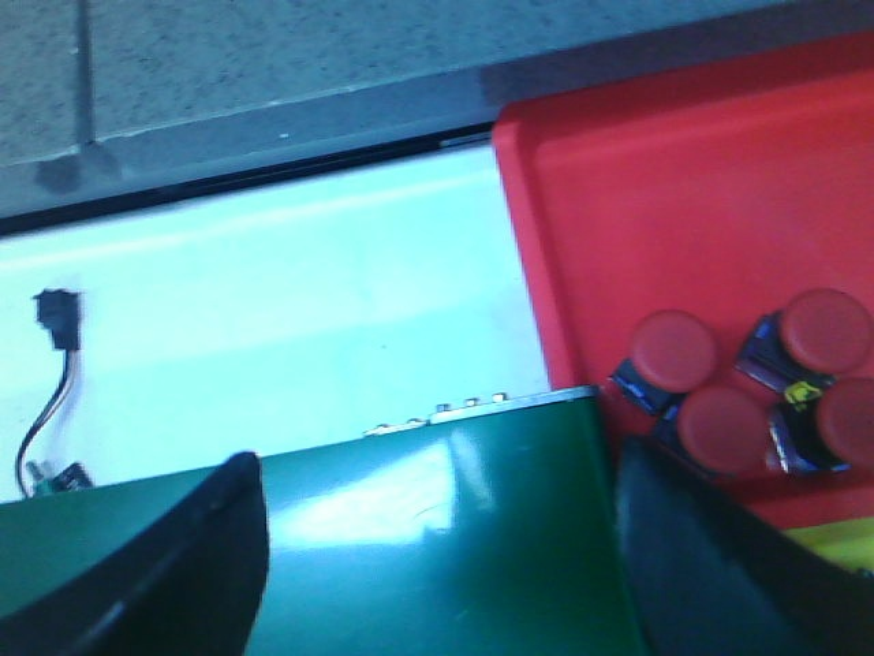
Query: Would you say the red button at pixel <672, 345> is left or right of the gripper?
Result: Easy: right.
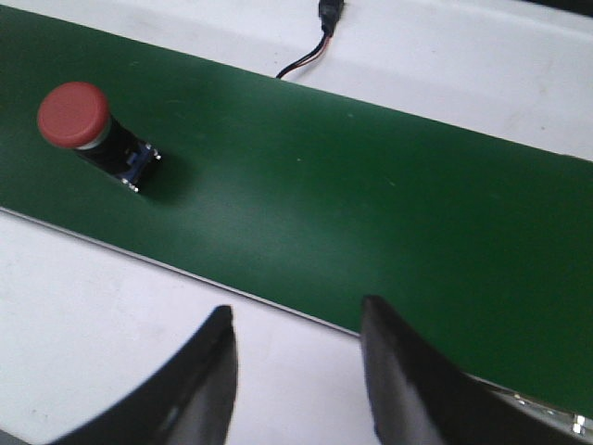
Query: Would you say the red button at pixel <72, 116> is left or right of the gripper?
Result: Easy: left.
